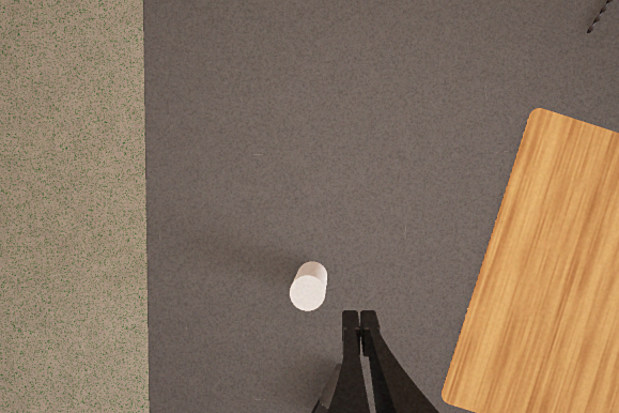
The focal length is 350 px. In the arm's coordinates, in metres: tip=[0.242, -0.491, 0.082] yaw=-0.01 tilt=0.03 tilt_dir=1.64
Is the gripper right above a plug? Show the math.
Plug: pixel (326, 396)
Spot straight below the gripper: (348, 251)
Error right in the picture: about -0.019 m
Error up in the picture: about -0.122 m
Picture right, in the arm's axes = (cos(yaw), sin(yaw)) = (cos(-0.01), sin(-0.01)) = (1.000, -0.010)
Picture up, in the arm's axes = (-sin(yaw), cos(yaw)) = (0.010, 1.000)
Move = error right * picture right + error up * picture up = -0.019 * (1.000, -0.010) + (-0.122) * (0.010, 1.000) = (-0.020, -0.122) m
Goal = tip + move = (0.242, -0.491) + (-0.020, -0.122) = (0.222, -0.613) m
Length of the move = sqrt((-0.020)^2 + (-0.122)^2) = 0.124 m
Lined up (within 0.02 m)? 0.124 >= 0.02, so no
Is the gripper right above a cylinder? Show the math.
Cylinder: pixel (309, 286)
Spot straight below the gripper: (348, 251)
Error right in the picture: about -0.032 m
Error up in the picture: about -0.017 m
Picture right, in the arm's axes = (cos(yaw), sin(yaw)) = (cos(-0.01), sin(-0.01)) = (1.000, -0.010)
Picture up, in the arm's axes = (-sin(yaw), cos(yaw)) = (0.010, 1.000)
Move = error right * picture right + error up * picture up = -0.032 * (1.000, -0.010) + (-0.017) * (0.010, 1.000) = (-0.032, -0.017) m
Goal = tip + move = (0.242, -0.491) + (-0.032, -0.017) = (0.210, -0.508) m
Length of the move = sqrt((-0.032)^2 + (-0.017)^2) = 0.036 m
Lined up (within 0.02 m)? 0.036 >= 0.02, so no
